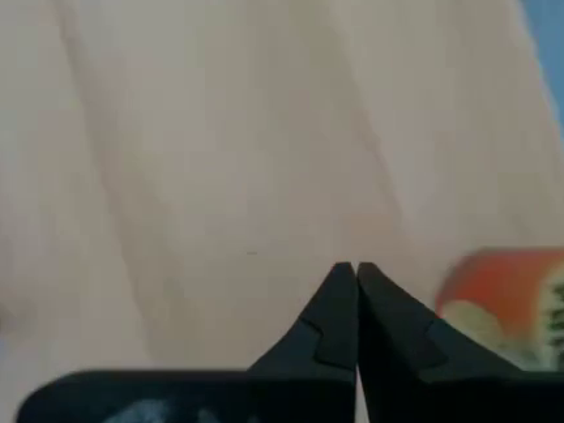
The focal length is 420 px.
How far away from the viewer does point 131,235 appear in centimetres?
30.6

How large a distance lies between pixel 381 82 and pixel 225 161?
73 millimetres

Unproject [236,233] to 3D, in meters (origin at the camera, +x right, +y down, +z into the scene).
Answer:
(-0.017, 0.008, 0.164)

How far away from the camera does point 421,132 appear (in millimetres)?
174

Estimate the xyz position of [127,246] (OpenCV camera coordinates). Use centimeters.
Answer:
(-11.0, 2.5, 30.5)

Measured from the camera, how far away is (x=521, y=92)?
0.179 meters

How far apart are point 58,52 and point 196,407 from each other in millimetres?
348

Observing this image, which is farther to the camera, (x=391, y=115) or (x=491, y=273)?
(x=391, y=115)

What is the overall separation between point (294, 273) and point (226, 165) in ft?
0.165

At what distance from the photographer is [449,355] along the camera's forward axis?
0.060 meters

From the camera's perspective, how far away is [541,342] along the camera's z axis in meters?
0.107

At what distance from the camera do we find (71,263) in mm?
301

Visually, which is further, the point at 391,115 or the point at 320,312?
the point at 391,115

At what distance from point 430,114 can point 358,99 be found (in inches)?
1.25

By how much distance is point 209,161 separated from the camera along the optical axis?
0.165m

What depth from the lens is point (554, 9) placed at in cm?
128.9

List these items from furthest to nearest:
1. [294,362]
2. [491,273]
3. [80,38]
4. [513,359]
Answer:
1. [80,38]
2. [491,273]
3. [513,359]
4. [294,362]

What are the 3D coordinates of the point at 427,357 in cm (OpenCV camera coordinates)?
(2.2, 2.2, 6.0)

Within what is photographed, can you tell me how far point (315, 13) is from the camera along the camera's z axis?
0.174m

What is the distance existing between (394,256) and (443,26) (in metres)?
0.103

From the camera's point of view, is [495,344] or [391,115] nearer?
[495,344]

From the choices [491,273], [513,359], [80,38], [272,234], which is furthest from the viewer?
[80,38]

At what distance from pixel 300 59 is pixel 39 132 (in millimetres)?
226
